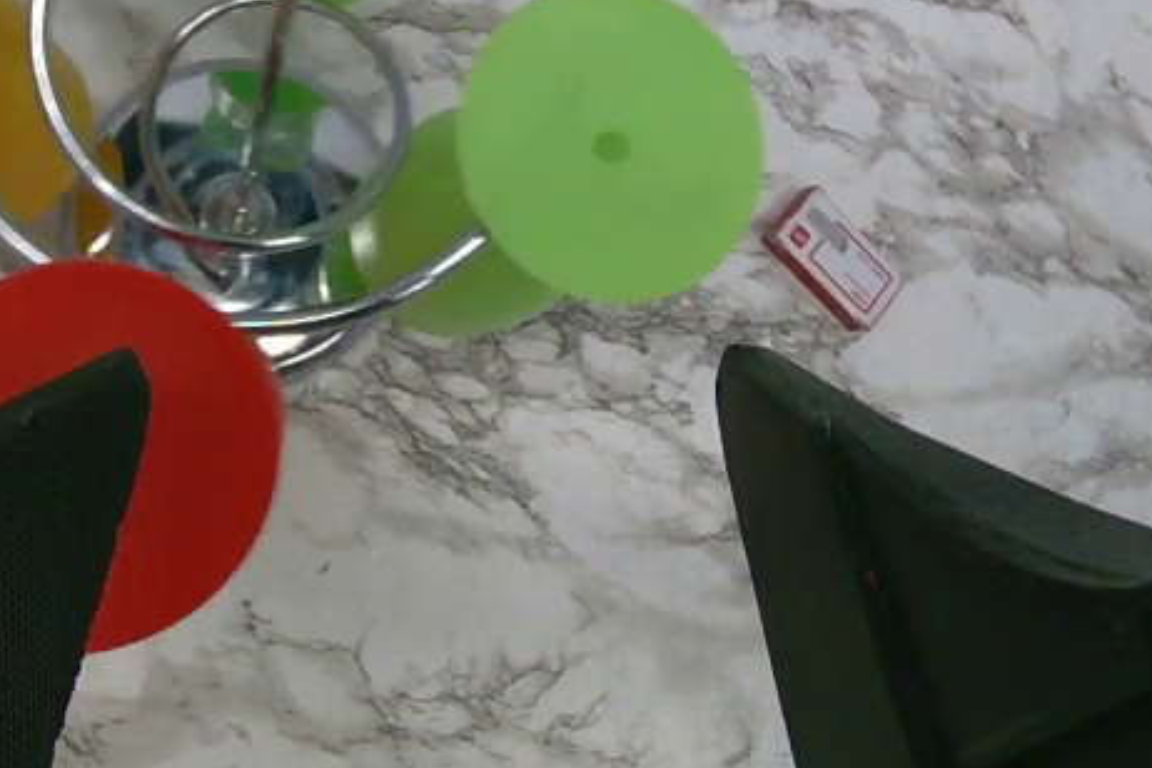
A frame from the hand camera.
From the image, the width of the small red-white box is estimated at four centimetres.
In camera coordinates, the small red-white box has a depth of forty-nine centimetres.
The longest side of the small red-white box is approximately seven centimetres.
